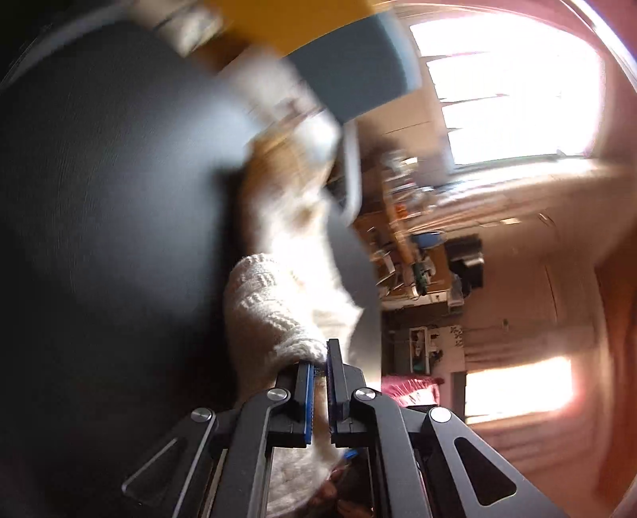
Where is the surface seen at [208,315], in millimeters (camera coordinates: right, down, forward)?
(-115, 40, 237)

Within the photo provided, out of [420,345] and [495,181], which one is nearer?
[495,181]

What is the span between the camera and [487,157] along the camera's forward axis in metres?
1.222

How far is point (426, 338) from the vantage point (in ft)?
7.846

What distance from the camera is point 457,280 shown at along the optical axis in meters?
2.088

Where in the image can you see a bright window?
(497, 79)

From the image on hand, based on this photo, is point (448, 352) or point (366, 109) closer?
point (366, 109)

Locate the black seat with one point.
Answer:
(99, 199)

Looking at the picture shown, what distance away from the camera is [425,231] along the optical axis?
64.31 inches

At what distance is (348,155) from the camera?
79.3cm

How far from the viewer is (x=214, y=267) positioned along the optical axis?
0.253 m

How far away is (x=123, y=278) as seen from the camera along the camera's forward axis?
0.531 ft

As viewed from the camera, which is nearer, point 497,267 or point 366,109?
point 366,109

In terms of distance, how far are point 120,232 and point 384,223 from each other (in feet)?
3.516

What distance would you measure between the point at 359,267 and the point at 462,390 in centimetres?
246.9

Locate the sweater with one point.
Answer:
[270,310]

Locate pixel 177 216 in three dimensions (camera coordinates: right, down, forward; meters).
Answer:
(-0.146, -0.063, 0.220)

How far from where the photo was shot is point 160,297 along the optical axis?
0.193 metres

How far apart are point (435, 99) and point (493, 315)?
2.347 m

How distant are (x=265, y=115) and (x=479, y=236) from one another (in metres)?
2.127
